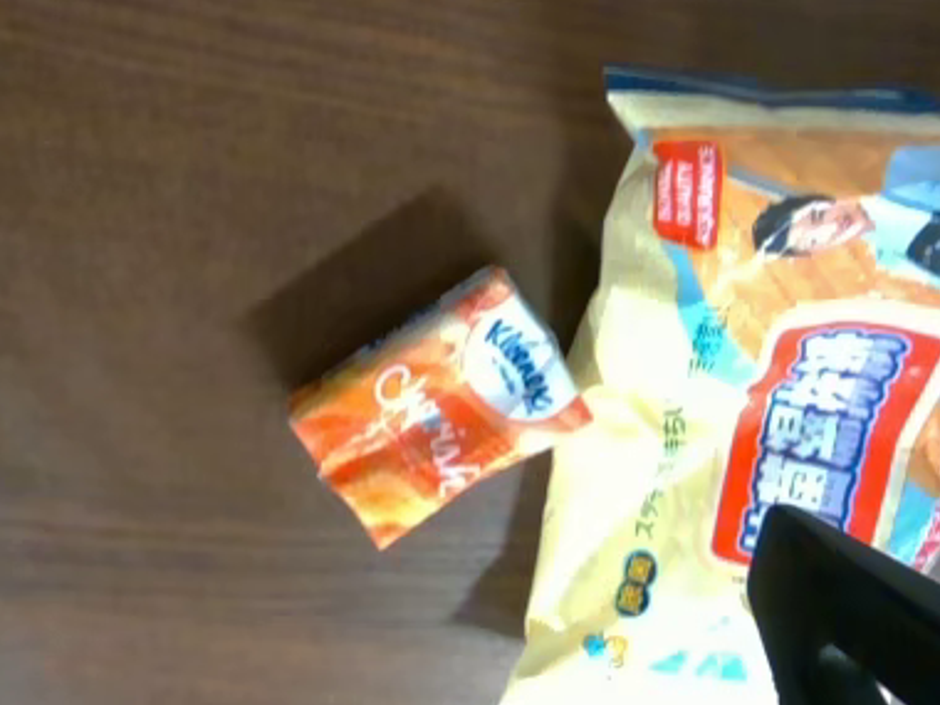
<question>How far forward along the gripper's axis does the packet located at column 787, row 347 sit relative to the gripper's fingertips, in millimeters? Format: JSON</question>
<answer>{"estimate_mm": 120}</answer>
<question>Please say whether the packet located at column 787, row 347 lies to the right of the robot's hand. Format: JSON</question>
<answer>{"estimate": true}</answer>
